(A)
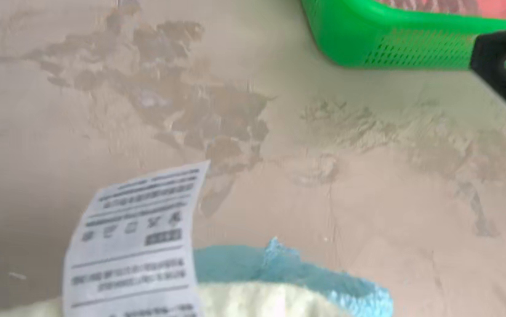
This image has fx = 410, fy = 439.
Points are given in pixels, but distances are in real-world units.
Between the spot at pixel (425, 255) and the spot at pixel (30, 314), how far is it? approx. 29.5cm
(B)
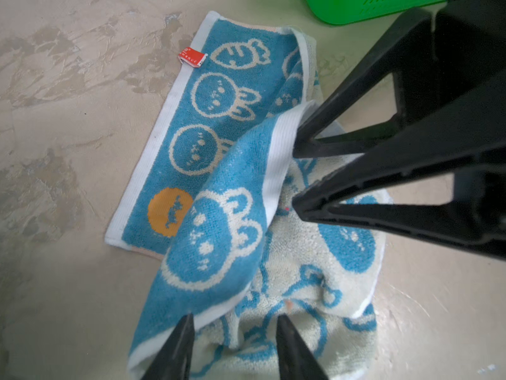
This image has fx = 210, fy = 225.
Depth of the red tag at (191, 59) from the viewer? approx. 21.2cm
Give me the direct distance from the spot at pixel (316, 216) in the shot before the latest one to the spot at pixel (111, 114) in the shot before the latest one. approx. 16.5cm
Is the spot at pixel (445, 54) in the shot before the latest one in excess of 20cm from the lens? yes
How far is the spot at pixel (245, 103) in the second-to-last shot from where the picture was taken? approx. 35.9cm
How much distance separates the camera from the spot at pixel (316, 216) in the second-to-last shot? approx. 32.0cm
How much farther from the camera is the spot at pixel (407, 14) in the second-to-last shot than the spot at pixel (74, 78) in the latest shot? 10.6cm
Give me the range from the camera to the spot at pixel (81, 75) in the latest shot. approx. 20.6cm
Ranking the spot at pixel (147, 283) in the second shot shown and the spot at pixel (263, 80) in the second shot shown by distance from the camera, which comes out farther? the spot at pixel (263, 80) in the second shot shown
